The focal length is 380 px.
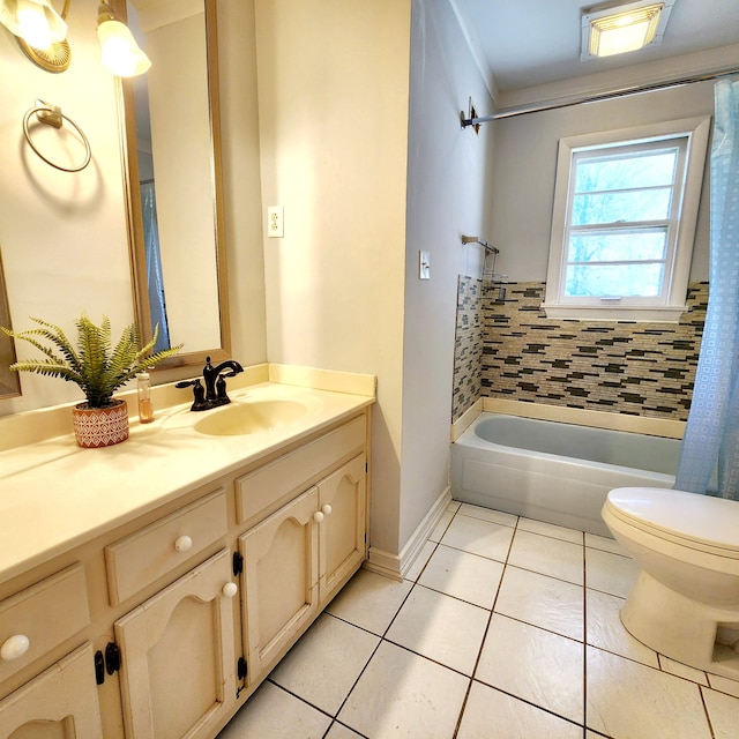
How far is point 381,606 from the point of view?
1450 mm

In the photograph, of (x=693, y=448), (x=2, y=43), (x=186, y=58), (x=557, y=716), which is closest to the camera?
(x=2, y=43)

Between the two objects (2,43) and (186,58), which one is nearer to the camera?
(2,43)

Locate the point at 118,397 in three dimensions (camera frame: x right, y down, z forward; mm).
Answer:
(-760, 86, 1164)

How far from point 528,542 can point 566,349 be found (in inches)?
50.2

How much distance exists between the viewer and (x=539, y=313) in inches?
101

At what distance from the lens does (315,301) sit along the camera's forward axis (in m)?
1.57

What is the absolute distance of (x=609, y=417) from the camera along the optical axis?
2441 mm

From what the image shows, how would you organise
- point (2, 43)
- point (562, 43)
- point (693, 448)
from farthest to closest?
point (562, 43), point (693, 448), point (2, 43)

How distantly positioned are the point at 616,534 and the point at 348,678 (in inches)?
39.2

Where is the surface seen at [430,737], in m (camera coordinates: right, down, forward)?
(0.16, 0.98, 1.02)

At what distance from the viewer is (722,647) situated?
1275 millimetres

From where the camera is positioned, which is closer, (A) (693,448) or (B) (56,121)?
(B) (56,121)

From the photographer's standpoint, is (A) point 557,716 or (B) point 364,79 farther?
(B) point 364,79

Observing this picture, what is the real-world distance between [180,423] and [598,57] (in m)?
2.74

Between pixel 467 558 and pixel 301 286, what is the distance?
139cm

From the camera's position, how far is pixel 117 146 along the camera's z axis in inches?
44.6

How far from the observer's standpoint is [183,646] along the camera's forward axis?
84 centimetres

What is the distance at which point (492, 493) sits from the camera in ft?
6.95

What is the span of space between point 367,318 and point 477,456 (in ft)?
3.67

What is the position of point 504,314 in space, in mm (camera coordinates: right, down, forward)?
(932, -380, 2666)

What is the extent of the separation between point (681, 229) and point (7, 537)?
3.04m

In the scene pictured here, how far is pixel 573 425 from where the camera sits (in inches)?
99.2
